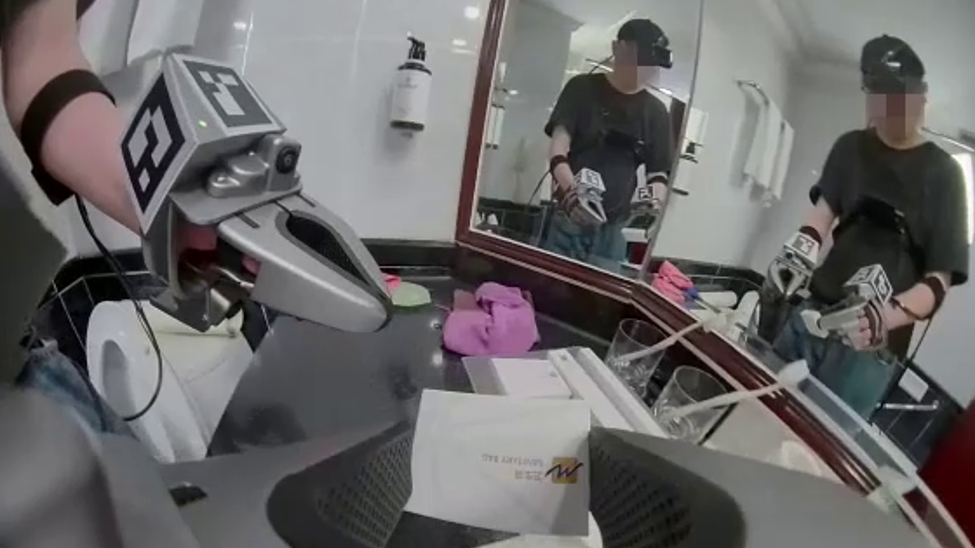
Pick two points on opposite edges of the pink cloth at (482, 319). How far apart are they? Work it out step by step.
Physical span: about 14.6 cm
Endpoints: (448, 319), (533, 319)
Span in the image = 533 - 448 = 85 px
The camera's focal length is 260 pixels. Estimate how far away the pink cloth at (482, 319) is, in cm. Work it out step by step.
Depth = focal length * physical span / span in the image = 260 * 14.6 / 85 = 44.7 cm
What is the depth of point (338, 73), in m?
0.35
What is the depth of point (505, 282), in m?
0.56
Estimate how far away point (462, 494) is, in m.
0.09
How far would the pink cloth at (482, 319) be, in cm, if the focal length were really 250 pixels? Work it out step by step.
Depth = focal length * physical span / span in the image = 250 * 14.6 / 85 = 42.9 cm
